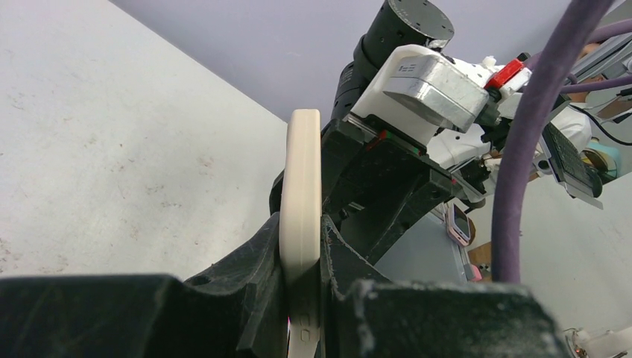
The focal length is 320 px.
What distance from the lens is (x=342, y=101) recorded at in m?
0.268

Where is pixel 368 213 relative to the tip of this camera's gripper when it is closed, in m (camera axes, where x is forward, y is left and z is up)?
(0.101, -0.047, -0.007)

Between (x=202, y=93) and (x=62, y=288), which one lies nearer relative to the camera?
(x=62, y=288)

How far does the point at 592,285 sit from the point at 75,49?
2.448 meters

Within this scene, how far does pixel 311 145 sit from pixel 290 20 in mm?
666

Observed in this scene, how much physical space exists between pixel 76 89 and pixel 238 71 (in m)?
0.356

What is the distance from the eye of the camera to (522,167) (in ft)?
0.268

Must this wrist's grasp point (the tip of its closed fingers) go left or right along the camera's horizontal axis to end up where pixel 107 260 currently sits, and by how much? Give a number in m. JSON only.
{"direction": "left", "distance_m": 0.241}

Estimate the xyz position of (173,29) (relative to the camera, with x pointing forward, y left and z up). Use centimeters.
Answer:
(71.1, 31.4, 34.1)

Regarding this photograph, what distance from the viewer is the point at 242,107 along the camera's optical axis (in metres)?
0.716

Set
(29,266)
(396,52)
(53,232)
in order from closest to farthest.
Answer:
(396,52)
(29,266)
(53,232)

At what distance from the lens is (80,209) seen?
393 millimetres

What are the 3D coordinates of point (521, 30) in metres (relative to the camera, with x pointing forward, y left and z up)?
(0.697, -0.453, 0.332)

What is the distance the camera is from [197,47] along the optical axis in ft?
2.403

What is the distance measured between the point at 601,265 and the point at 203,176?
89.44 inches

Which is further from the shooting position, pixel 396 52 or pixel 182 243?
pixel 182 243

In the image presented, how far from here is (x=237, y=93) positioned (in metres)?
0.729

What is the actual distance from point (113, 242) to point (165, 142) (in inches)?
7.69

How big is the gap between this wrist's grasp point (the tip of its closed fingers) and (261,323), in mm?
80

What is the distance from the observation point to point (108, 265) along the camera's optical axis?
14.85 inches

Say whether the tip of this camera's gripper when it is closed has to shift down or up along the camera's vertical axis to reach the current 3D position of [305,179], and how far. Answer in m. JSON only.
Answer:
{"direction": "up", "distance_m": 0.018}

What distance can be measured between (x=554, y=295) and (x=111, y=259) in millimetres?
2298

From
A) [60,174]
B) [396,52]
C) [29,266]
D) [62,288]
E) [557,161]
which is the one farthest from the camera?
[557,161]

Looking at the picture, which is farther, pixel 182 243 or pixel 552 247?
pixel 552 247

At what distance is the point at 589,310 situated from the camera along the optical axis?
172.0 cm

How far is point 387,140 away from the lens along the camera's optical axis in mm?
205

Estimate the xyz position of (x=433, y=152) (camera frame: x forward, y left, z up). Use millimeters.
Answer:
(516, -191, 49)
